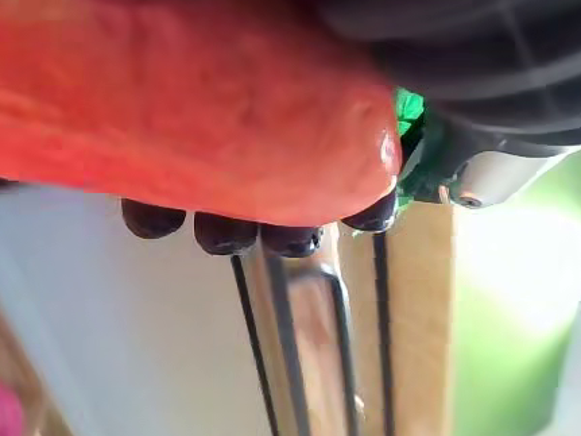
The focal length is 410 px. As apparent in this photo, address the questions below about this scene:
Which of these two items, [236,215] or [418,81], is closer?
[418,81]

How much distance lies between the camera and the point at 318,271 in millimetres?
492

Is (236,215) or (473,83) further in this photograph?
(236,215)

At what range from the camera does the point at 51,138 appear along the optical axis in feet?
0.23

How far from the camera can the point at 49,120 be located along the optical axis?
6.9 cm

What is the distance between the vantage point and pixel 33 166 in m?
0.08

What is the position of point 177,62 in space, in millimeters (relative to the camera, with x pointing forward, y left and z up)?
(63, 17, 24)

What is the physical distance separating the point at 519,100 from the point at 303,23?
0.126 feet

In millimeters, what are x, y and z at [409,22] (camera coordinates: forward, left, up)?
(60, -18, 30)

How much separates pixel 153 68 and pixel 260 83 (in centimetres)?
1.6

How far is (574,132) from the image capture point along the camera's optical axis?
97 millimetres

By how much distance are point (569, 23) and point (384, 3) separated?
28 millimetres

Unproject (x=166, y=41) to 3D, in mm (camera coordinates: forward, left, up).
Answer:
(62, 19, 27)

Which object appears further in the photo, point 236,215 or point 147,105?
point 236,215

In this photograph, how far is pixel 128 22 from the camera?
62 millimetres

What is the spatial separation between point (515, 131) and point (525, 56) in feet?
0.06

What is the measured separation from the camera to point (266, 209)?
3.55 inches

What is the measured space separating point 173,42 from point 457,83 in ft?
0.15

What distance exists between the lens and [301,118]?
2.64 inches

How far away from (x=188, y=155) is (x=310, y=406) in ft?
1.86

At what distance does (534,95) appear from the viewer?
0.06 metres
